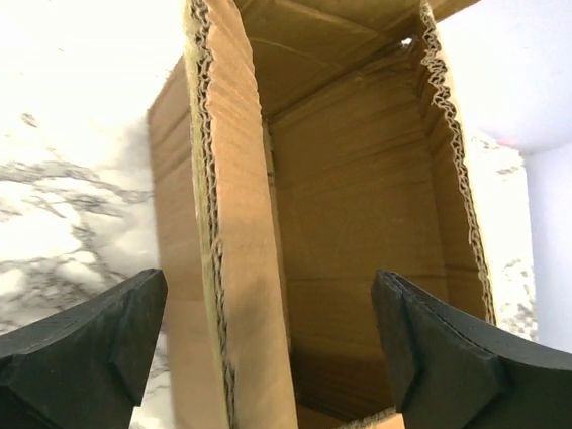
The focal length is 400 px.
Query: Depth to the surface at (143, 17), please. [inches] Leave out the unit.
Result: 15
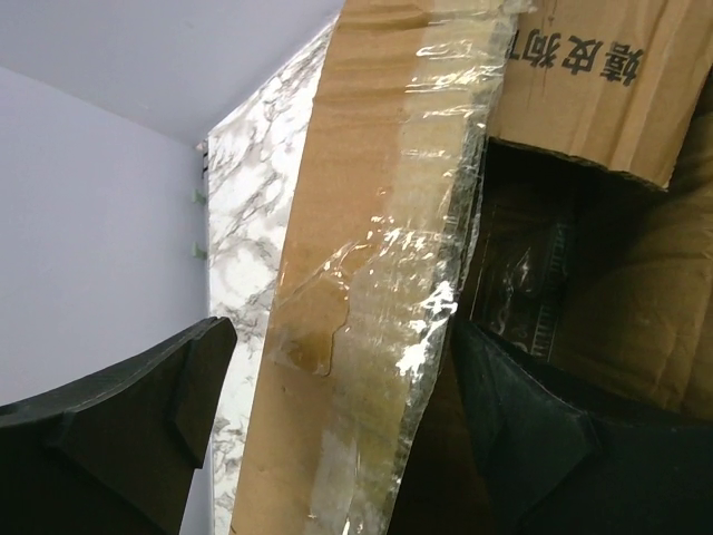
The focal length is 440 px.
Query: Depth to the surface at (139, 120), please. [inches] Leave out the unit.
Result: 28
